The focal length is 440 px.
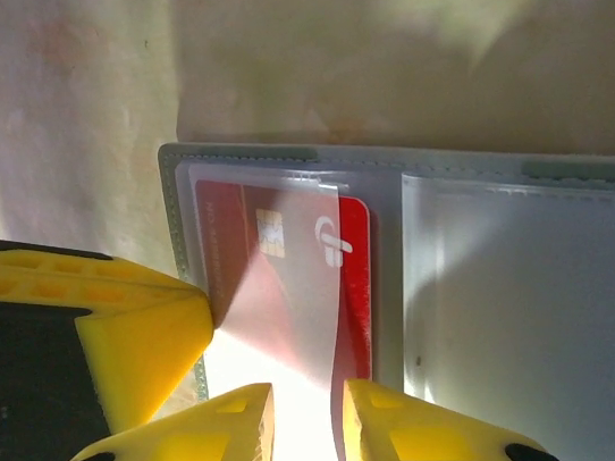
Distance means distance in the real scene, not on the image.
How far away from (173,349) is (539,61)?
0.336ft

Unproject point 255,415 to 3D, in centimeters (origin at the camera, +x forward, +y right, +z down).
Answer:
(7.5, -0.9, 3.1)

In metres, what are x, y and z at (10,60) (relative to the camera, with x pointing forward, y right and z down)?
(0.196, -0.135, -0.077)

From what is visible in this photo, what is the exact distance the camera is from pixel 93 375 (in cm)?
9.8

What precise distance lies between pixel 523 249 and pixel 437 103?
2.9 centimetres

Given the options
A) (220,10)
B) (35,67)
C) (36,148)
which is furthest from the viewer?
(36,148)

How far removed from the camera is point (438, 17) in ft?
0.242

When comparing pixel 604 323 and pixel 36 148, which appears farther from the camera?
pixel 36 148

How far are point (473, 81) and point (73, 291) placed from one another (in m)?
0.101

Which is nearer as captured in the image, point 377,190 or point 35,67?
point 377,190

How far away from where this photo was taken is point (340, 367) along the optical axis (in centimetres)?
10.4

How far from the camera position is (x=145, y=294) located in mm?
116

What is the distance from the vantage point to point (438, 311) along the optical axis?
8.3cm

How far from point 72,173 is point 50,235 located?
0.062 m

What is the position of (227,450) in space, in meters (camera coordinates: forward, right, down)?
(0.065, -0.012, 0.032)

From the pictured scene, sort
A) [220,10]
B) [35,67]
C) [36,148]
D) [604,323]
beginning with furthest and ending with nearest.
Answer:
[36,148] > [35,67] > [220,10] > [604,323]

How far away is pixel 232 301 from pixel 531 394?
0.253 feet

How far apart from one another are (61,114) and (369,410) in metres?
0.171

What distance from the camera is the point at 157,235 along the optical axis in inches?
6.19

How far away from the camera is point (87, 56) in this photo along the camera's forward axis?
151 millimetres

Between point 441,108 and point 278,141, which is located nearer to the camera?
point 441,108

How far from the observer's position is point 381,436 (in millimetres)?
67

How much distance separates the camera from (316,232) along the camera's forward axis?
96mm
